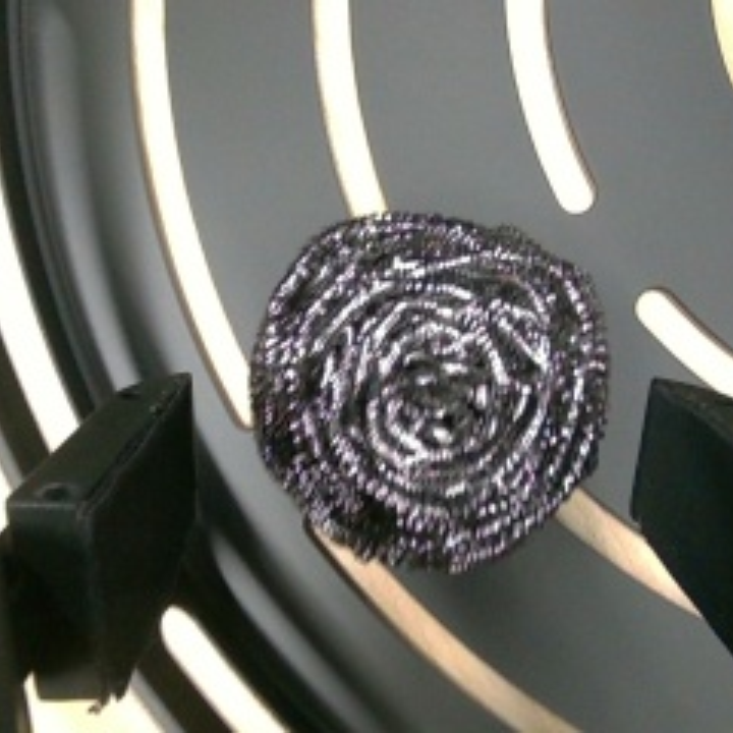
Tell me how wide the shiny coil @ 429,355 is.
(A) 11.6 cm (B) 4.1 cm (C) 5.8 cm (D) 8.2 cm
C
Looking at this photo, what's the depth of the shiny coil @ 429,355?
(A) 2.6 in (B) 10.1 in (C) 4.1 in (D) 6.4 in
C
